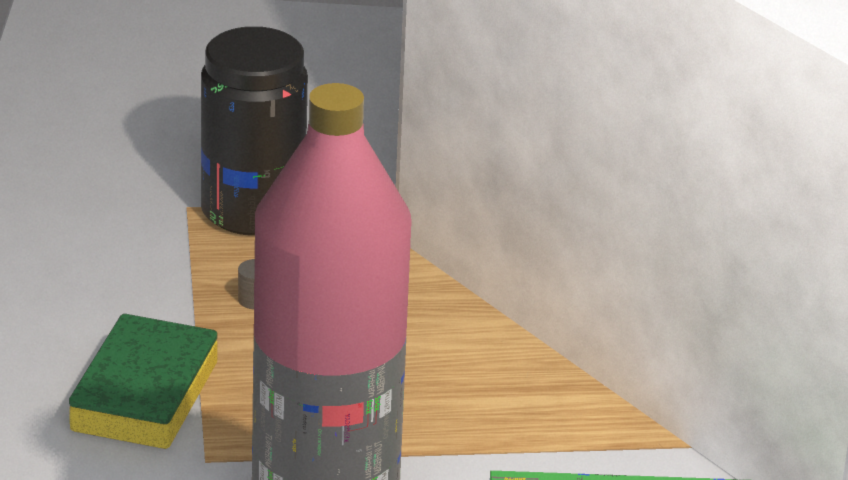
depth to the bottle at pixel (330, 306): 174 cm
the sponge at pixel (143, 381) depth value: 197 cm
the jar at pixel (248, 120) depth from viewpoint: 211 cm
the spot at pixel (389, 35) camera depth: 241 cm
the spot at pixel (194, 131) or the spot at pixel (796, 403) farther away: the spot at pixel (194, 131)
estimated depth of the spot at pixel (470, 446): 197 cm
